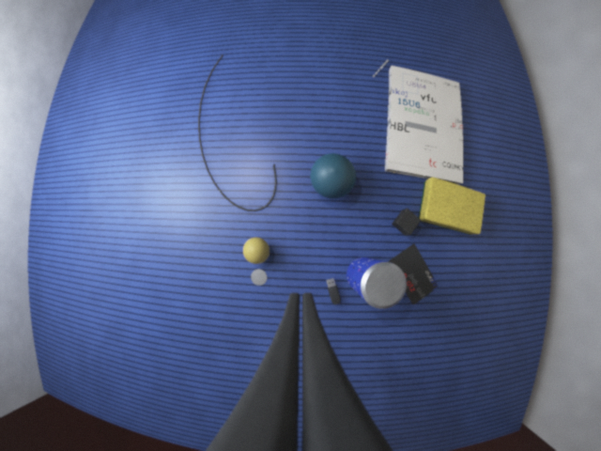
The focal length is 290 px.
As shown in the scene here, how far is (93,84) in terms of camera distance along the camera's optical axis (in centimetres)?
48.1

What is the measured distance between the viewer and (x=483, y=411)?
405 mm

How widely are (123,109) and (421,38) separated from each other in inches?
24.43

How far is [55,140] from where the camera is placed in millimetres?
475

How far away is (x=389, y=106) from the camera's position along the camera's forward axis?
44.6 centimetres

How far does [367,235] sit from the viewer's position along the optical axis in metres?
0.44

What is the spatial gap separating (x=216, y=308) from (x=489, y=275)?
473 millimetres

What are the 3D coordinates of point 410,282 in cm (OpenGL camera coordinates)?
(17.7, -9.1, -43.0)

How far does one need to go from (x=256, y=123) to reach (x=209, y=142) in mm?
86

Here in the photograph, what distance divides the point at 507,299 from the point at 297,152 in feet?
1.52

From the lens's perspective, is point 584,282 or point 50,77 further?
point 50,77

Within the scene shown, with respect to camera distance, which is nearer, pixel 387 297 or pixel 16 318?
pixel 387 297

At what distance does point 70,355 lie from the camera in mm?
439

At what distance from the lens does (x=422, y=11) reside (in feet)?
1.53

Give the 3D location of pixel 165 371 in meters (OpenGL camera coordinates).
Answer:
(-0.244, -0.264, -0.432)

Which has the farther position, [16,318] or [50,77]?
[50,77]

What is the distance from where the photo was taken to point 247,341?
432mm
